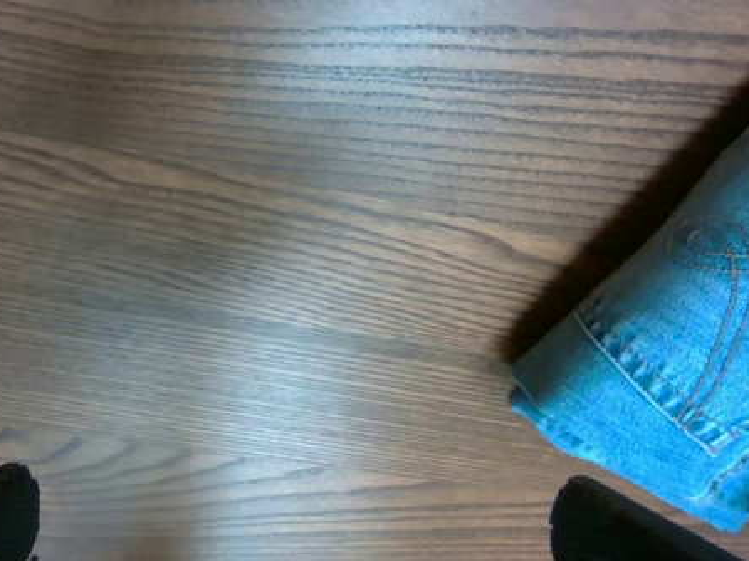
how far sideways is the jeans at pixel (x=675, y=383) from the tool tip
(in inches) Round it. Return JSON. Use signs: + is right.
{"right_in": 7}
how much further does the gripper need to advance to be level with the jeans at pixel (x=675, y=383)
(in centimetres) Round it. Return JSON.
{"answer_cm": 14}
